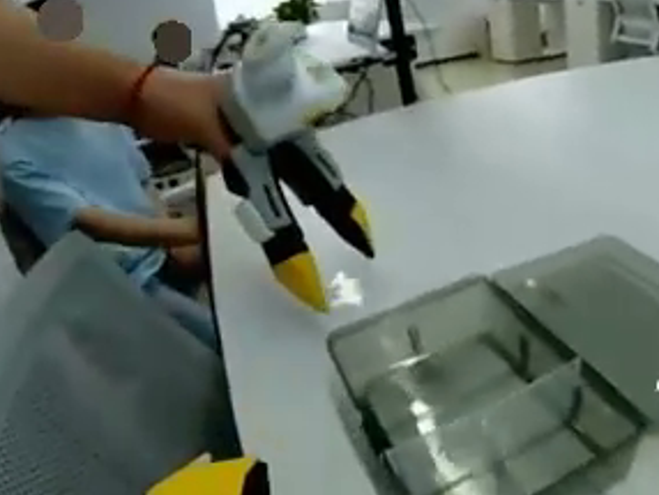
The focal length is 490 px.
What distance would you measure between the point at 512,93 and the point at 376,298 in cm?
64.8

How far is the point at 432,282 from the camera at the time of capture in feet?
1.314

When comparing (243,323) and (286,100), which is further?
(243,323)

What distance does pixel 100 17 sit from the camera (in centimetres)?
425.9

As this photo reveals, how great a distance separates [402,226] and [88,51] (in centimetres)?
34.5

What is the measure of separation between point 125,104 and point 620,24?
3.758m

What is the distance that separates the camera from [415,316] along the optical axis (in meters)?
0.312

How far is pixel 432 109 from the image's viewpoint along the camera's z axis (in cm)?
85.5

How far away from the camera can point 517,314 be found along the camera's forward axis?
11.25 inches

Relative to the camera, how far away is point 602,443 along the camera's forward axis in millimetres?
218

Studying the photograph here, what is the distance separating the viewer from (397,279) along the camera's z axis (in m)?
0.417

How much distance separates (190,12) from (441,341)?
5007 mm

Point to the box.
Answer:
[473, 415]

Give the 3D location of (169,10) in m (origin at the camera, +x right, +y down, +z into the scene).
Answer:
(-1.774, -2.323, 4.381)

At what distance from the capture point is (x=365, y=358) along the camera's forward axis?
31.3 centimetres

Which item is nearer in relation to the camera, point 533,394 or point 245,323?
point 533,394

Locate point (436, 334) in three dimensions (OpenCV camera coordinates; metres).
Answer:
(0.072, 0.060, 0.322)
